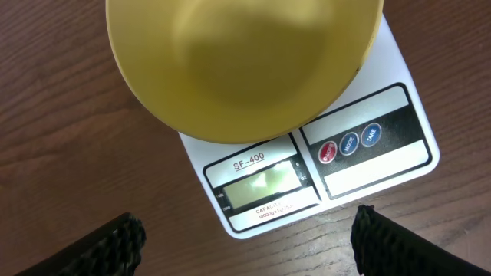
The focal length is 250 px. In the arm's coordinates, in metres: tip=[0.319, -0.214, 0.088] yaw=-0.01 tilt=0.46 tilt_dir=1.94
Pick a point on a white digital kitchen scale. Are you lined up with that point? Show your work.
White digital kitchen scale: at (275, 180)
Going straight down, the gripper lands at: (266, 184)
Offset right in the picture: about 0.006 m
Offset up in the picture: about 0.002 m
Picture right, in the arm's axes = (cos(yaw), sin(yaw)) = (cos(-0.01), sin(-0.01)) = (1.000, -0.010)
Picture up, in the arm's axes = (-sin(yaw), cos(yaw)) = (0.010, 1.000)
Move = offset right * picture right + offset up * picture up = 0.006 * (1.000, -0.010) + 0.002 * (0.010, 1.000) = (0.006, 0.002) m
Target = tip + move = (0.319, -0.214) + (0.006, 0.002) = (0.325, -0.212) m
Distance to move = sqrt(0.006^2 + 0.002^2) = 0.006 m
Lined up (within 0.02 m)? 0.006 < 0.02, so yes
